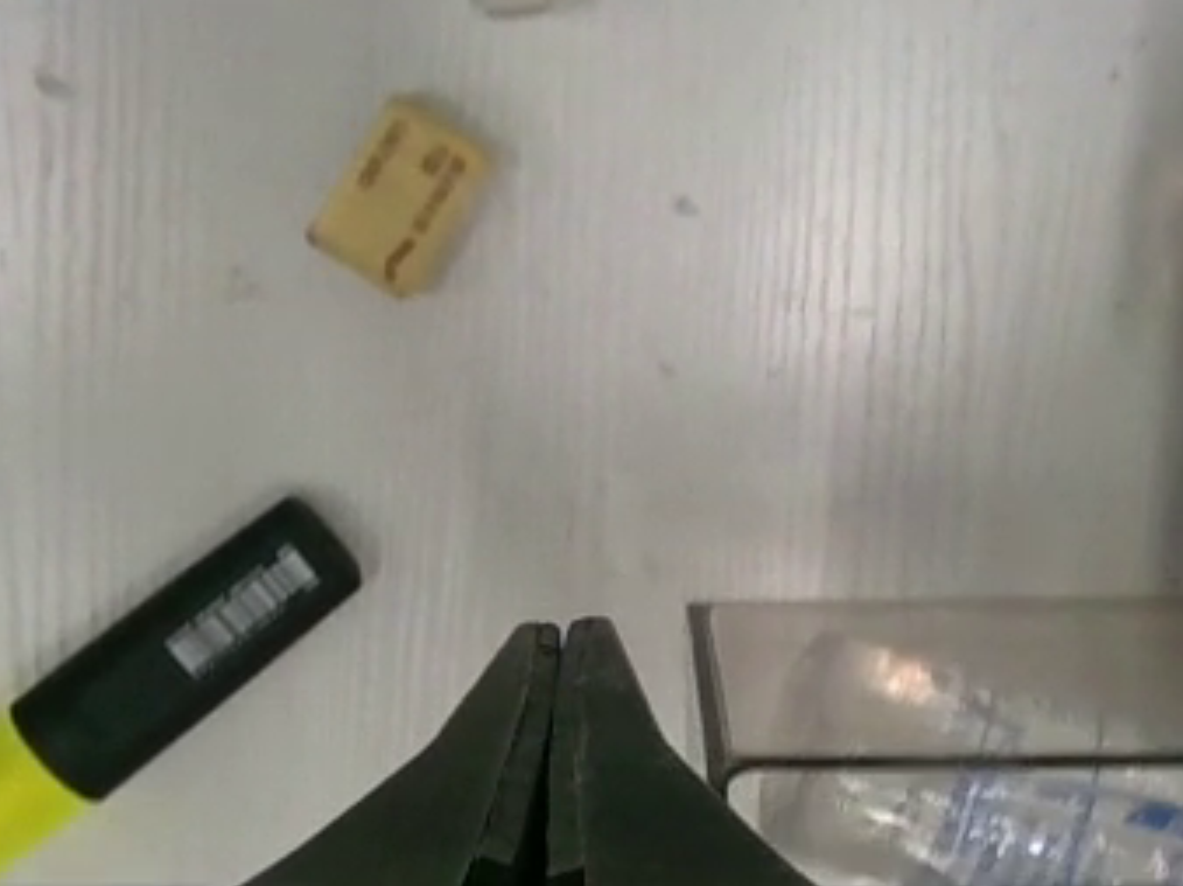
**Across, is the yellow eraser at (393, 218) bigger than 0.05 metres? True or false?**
false

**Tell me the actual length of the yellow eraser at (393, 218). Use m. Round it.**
0.03

